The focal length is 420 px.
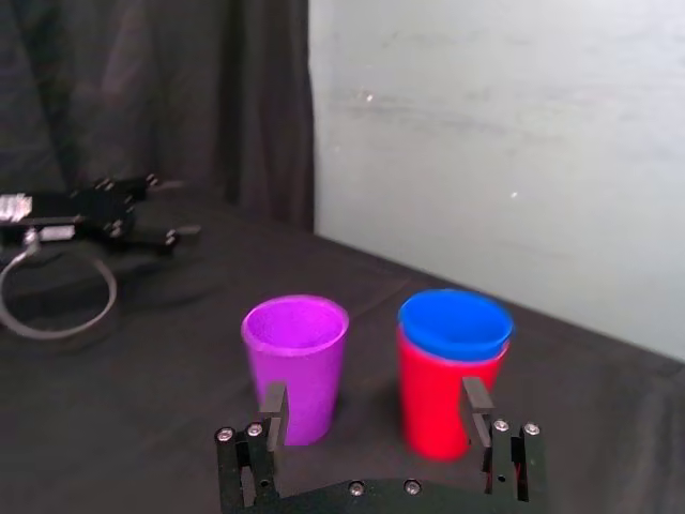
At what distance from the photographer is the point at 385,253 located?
93.5 cm

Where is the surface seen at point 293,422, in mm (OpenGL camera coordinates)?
(-33, -98, -261)

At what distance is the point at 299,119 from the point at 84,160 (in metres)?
0.41

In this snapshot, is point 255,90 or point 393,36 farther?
point 255,90

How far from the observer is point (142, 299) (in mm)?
445

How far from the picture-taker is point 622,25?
557 millimetres

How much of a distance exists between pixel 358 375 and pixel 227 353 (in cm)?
11.4

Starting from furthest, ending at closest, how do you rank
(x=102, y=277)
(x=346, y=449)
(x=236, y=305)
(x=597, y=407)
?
1. (x=102, y=277)
2. (x=236, y=305)
3. (x=597, y=407)
4. (x=346, y=449)

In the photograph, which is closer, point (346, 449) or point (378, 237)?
point (346, 449)

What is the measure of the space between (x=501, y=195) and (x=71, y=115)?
74.3 centimetres

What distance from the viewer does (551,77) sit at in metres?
0.63

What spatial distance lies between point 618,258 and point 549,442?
0.47 m

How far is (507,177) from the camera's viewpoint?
2.337 ft

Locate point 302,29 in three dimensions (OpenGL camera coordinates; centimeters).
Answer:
(-9.0, 47.7, -85.1)

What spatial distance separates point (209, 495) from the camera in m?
0.24

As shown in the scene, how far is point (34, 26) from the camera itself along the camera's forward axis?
0.64m

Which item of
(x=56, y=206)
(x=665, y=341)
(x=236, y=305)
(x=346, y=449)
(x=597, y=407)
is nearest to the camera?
(x=346, y=449)

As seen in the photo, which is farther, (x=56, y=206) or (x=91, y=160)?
(x=91, y=160)

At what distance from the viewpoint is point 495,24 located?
657 mm

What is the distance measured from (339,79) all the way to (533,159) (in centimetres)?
43.2

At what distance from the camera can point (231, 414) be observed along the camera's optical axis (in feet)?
0.98

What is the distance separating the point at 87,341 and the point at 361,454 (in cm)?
26.8

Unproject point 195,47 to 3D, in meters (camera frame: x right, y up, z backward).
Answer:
(-0.279, 0.399, -0.771)
